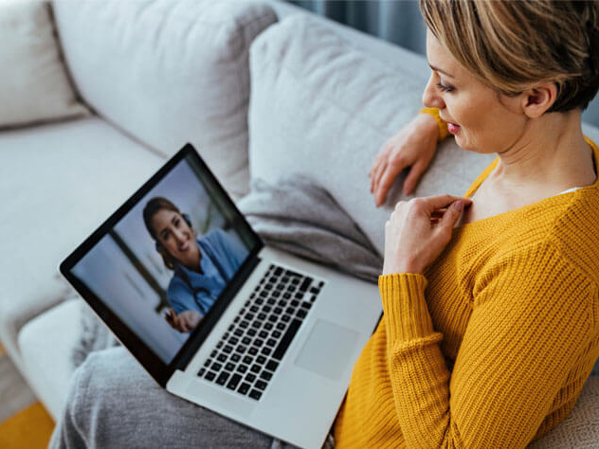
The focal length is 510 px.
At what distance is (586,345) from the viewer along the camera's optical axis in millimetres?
617

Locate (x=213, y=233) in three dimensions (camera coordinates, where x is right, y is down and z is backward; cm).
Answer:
(-18, 2, -105)

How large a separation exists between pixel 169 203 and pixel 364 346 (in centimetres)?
46

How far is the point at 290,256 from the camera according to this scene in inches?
45.6

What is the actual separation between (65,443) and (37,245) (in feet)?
2.24

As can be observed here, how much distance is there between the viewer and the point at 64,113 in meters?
1.88

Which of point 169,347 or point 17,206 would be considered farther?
point 17,206

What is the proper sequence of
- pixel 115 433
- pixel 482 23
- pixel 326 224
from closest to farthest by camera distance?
1. pixel 482 23
2. pixel 115 433
3. pixel 326 224

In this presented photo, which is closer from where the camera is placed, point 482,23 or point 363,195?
point 482,23

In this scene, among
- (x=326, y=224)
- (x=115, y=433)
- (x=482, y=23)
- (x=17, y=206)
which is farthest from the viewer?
(x=17, y=206)

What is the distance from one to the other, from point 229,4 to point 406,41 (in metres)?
0.53

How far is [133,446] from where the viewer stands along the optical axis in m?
0.90

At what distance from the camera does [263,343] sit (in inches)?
38.9

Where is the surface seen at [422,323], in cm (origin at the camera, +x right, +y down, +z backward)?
(18, 14, -74)

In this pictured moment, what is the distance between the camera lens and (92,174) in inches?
65.9

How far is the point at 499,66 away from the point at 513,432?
430 mm

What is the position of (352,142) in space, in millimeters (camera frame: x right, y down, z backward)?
(109, -171, -1065)

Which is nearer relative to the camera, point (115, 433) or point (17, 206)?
point (115, 433)

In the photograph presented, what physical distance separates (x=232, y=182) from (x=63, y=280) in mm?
539

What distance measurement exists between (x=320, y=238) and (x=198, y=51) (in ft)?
2.17

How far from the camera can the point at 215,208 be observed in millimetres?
1067

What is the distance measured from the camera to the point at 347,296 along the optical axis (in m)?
1.06

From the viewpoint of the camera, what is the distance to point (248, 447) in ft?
2.89
